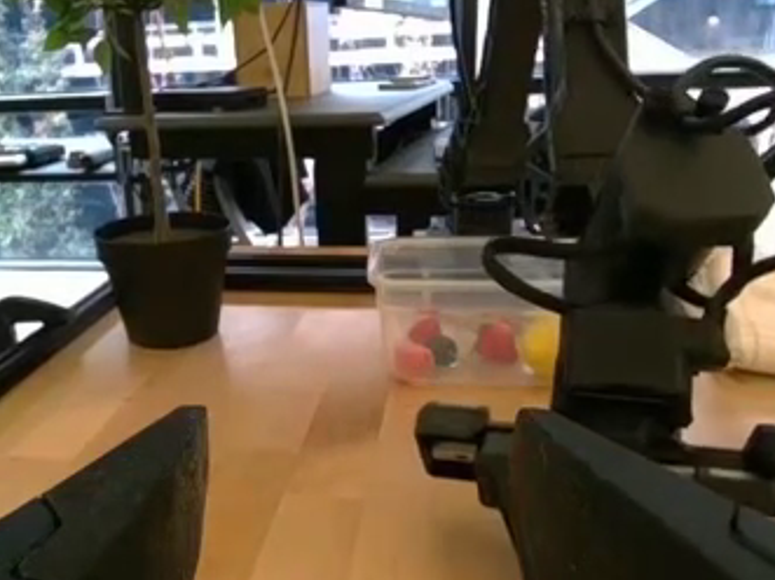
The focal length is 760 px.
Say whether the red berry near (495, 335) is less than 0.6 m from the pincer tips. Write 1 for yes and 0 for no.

1

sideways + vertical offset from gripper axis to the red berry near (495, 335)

right 0.127 m and down 0.144 m

